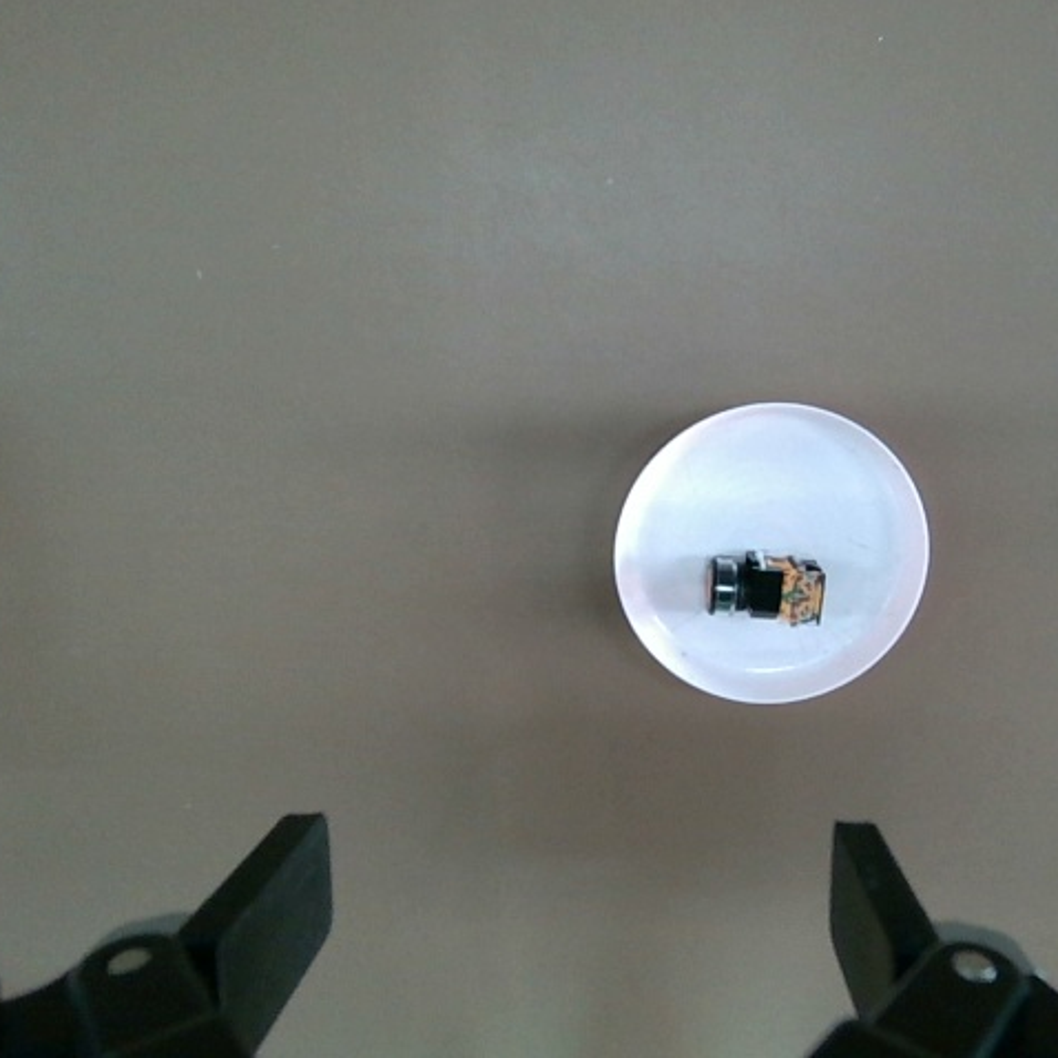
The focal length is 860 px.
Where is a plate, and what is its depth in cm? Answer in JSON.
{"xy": [780, 481], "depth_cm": 51.2}
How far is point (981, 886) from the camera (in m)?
0.581
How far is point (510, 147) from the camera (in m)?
0.471
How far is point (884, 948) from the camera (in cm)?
11.8
